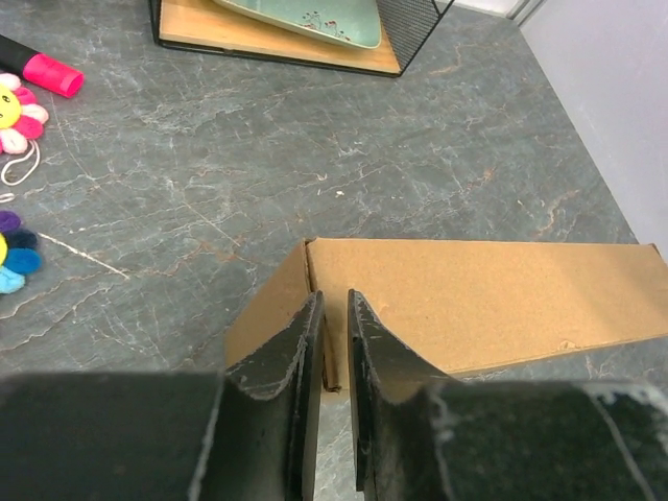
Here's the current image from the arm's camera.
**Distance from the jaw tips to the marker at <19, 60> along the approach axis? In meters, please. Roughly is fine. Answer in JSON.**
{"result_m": 0.24}

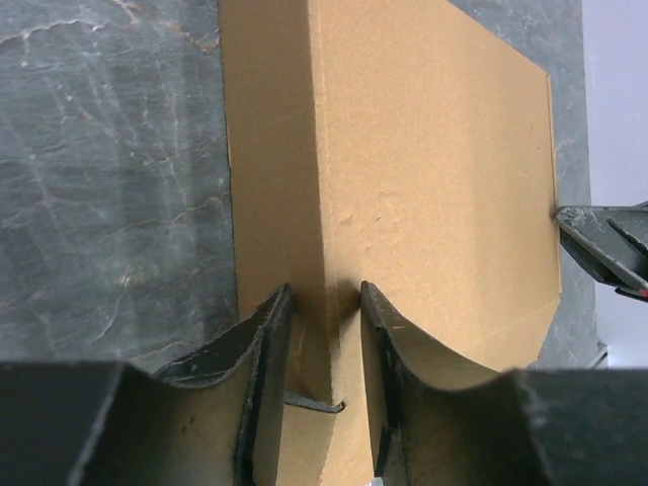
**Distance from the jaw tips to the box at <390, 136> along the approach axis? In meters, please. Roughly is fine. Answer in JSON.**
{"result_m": 0.06}

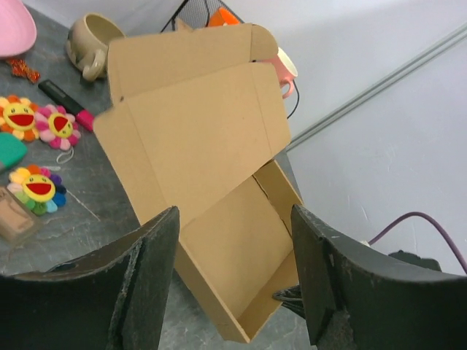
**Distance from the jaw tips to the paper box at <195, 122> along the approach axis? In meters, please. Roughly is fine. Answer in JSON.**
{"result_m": 0.23}

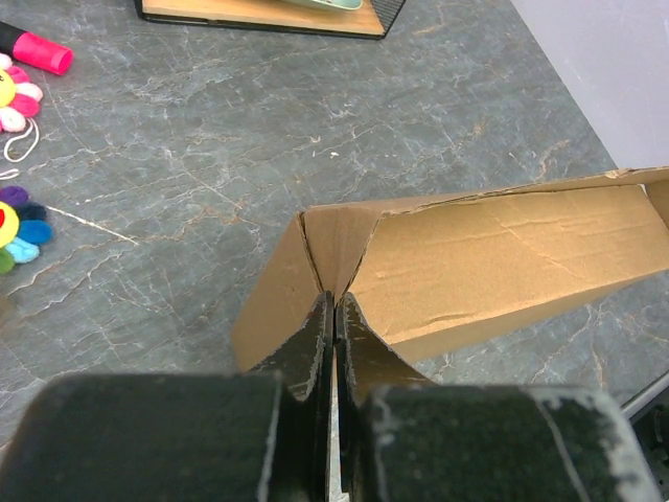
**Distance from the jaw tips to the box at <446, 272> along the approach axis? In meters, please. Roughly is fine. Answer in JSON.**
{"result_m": 0.03}

